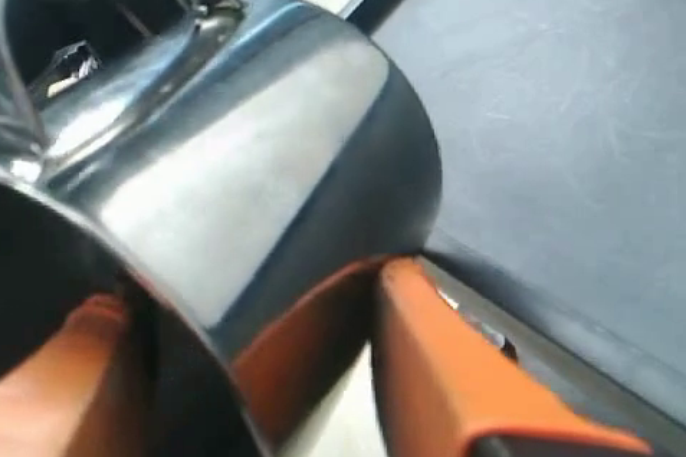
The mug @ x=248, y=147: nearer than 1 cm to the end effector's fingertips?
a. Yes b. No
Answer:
b. No
